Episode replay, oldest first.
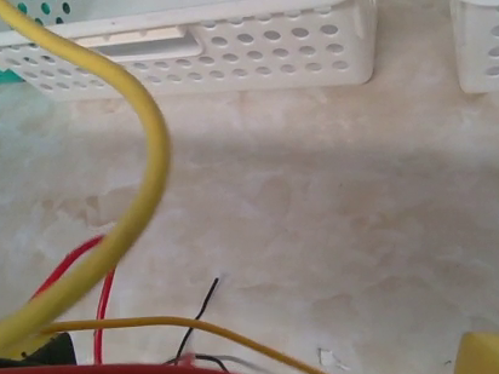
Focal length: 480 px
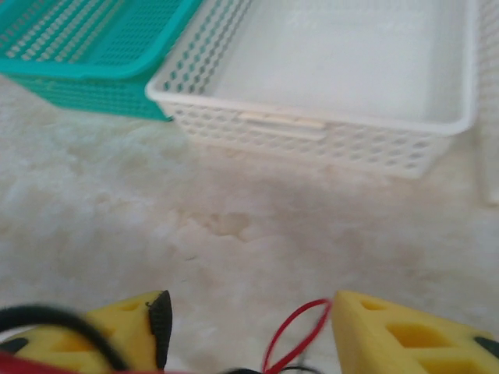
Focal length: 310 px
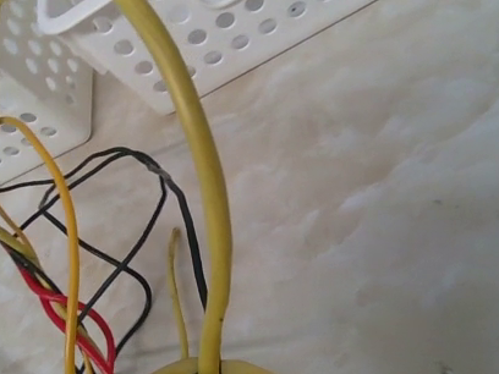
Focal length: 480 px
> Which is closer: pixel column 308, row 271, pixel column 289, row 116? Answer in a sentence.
For pixel column 308, row 271 versus pixel column 289, row 116, closer to the camera is pixel column 308, row 271.
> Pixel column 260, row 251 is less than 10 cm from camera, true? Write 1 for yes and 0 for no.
0
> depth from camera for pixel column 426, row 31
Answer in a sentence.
The distance from the camera to pixel column 426, row 31 comes out to 21.5 cm.
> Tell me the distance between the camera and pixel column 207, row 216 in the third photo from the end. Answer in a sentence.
Looking through the camera, pixel column 207, row 216 in the third photo from the end is about 27.3 cm away.
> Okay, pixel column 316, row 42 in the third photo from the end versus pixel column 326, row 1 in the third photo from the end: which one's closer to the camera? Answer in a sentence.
Of pixel column 326, row 1 in the third photo from the end and pixel column 316, row 42 in the third photo from the end, the one nearer the lens is pixel column 326, row 1 in the third photo from the end.
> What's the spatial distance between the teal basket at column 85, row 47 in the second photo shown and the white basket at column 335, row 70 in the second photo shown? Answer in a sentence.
The actual distance between the teal basket at column 85, row 47 in the second photo shown and the white basket at column 335, row 70 in the second photo shown is close to 36.3 cm.
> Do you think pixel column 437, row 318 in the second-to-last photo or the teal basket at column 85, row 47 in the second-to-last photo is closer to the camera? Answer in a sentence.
Between pixel column 437, row 318 in the second-to-last photo and the teal basket at column 85, row 47 in the second-to-last photo, the lens is nearest to pixel column 437, row 318 in the second-to-last photo.
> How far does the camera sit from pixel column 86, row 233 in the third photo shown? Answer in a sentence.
The distance between the lens and pixel column 86, row 233 in the third photo shown is 24.9 cm.
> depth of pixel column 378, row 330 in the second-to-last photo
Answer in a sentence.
The distance between the lens and pixel column 378, row 330 in the second-to-last photo is 6.7 cm.
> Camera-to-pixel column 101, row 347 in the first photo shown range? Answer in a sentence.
Along the camera's viewing axis, pixel column 101, row 347 in the first photo shown is 26.1 cm out.
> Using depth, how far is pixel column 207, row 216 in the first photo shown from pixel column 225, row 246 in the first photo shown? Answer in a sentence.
From pixel column 207, row 216 in the first photo shown to pixel column 225, row 246 in the first photo shown it is 2.2 cm.
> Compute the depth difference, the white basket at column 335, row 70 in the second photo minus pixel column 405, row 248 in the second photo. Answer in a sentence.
From the camera, the white basket at column 335, row 70 in the second photo is more distant than pixel column 405, row 248 in the second photo by 10.6 cm.
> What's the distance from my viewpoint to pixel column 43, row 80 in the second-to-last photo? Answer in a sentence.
The scene depth at pixel column 43, row 80 in the second-to-last photo is 32.1 cm.
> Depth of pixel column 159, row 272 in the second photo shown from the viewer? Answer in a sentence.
From where the picture was taken, pixel column 159, row 272 in the second photo shown is about 27.1 cm away.
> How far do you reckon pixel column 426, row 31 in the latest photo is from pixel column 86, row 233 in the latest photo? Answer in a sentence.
Between pixel column 426, row 31 in the latest photo and pixel column 86, row 233 in the latest photo, the distance is 18.9 cm.
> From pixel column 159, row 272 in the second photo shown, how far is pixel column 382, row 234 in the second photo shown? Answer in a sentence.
The 3D distance between pixel column 159, row 272 in the second photo shown and pixel column 382, row 234 in the second photo shown comes to 19.4 cm.
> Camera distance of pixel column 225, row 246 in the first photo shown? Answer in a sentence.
The image puts pixel column 225, row 246 in the first photo shown at a depth of 26.1 cm.
